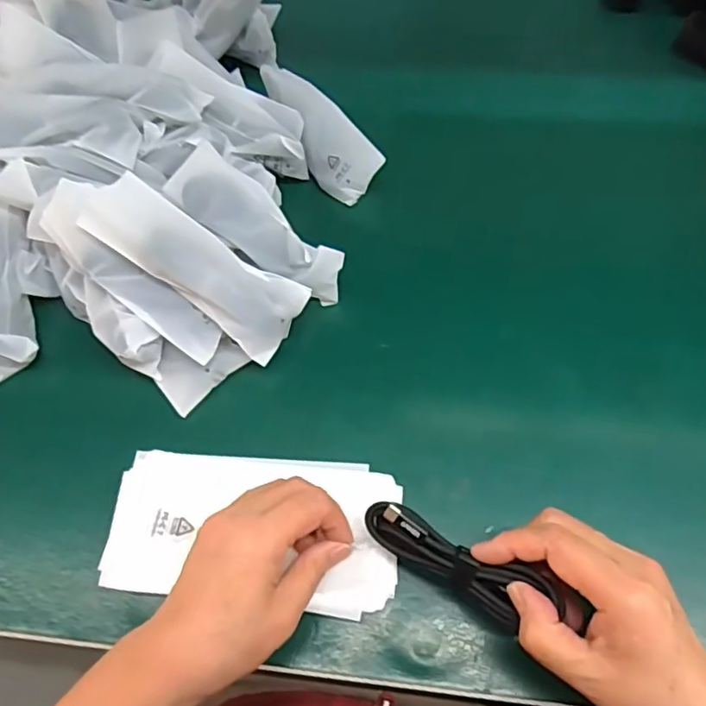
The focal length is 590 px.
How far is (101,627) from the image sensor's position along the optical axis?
363 millimetres

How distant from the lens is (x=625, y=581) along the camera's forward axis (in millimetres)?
274

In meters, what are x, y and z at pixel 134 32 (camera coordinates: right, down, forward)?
(-0.182, -0.266, 0.489)

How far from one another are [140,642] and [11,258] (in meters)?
0.300

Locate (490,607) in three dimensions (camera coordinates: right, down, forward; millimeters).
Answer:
(74, 137, 317)

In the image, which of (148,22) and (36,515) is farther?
(148,22)

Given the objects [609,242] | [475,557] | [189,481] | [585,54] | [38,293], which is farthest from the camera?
[585,54]

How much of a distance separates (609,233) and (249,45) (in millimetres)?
376

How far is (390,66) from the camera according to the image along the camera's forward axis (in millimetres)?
594

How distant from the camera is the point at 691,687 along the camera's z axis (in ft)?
0.877

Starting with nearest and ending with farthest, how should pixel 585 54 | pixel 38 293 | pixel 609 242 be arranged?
pixel 38 293 < pixel 609 242 < pixel 585 54

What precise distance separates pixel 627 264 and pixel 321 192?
0.867 feet

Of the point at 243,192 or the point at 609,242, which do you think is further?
the point at 609,242

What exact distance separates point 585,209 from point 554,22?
0.767 ft

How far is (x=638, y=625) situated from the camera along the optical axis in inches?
10.40

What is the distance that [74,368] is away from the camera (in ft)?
1.465

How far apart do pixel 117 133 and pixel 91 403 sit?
0.672 ft

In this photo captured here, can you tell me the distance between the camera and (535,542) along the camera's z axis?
0.979 feet

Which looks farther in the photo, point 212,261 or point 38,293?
point 38,293

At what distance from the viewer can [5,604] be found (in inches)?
14.57

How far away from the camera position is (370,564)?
35.8cm

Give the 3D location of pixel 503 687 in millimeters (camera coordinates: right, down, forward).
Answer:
(87, 193, 339)

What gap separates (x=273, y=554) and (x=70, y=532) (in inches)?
7.07
